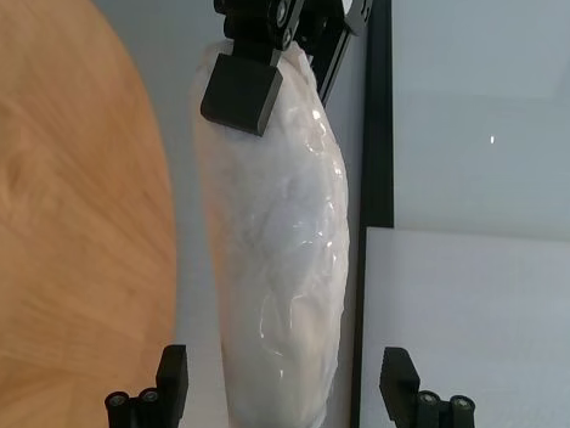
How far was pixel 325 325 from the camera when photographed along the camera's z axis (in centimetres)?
14.3

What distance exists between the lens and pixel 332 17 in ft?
0.584

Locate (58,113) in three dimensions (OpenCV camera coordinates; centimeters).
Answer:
(-16.6, -7.4, 34.5)

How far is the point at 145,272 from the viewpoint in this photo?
1.727 feet

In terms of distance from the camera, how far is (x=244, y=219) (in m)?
0.139

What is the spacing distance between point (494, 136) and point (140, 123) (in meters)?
0.665

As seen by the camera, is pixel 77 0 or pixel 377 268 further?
pixel 377 268

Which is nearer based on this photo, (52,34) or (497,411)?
(52,34)

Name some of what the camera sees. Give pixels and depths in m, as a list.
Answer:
- sandbag (278,269): 0.138 m

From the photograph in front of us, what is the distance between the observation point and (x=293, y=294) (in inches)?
5.42

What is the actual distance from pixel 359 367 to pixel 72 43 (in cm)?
49.4

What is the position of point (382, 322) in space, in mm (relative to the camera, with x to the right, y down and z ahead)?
(133, 150, 662)

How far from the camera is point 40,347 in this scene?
1.102 feet

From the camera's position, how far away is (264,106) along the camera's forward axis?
5.26 inches

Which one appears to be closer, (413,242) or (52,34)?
(52,34)

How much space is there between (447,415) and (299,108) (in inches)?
3.78

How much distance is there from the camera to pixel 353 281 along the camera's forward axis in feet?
2.340

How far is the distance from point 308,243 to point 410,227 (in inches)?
26.36
